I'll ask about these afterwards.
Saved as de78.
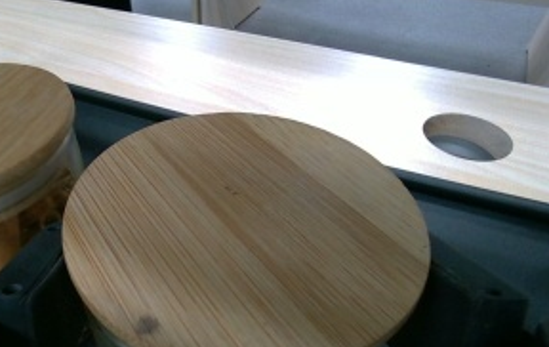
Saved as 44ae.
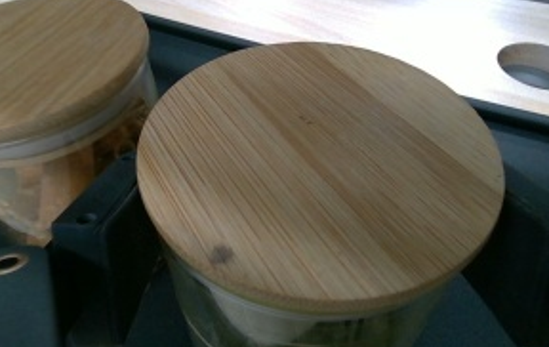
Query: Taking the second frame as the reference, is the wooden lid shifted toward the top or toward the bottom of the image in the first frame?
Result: Toward the bottom.
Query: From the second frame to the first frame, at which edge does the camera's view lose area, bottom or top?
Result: Bottom.
